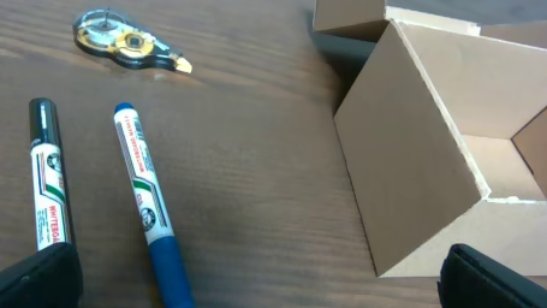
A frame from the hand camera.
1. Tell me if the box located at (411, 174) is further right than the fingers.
Yes
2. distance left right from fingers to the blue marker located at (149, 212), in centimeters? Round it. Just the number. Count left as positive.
6
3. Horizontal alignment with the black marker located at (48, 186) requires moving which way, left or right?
left
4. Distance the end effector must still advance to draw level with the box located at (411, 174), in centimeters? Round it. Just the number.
11
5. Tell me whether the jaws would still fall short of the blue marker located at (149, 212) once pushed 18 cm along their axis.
No
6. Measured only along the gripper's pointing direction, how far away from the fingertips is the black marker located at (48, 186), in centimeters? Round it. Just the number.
10
